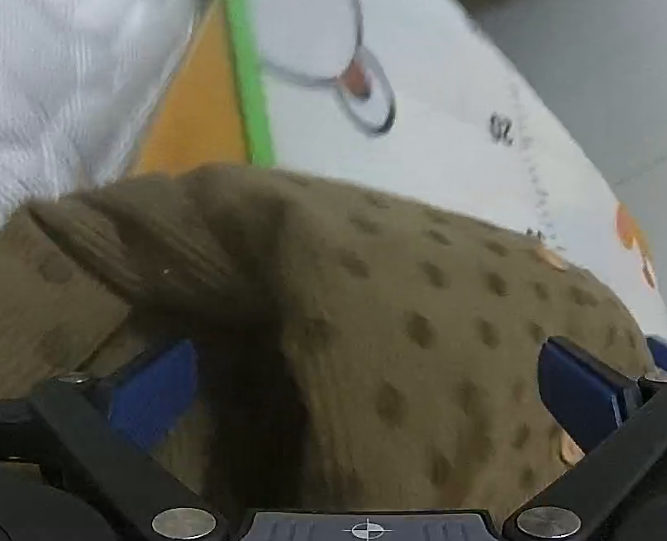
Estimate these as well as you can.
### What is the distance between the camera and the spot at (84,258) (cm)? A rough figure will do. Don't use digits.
fourteen centimetres

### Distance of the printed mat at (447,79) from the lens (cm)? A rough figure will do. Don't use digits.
forty-four centimetres

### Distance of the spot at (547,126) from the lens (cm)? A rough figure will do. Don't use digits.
fifty-five centimetres

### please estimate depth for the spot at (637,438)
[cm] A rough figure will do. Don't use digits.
eight centimetres

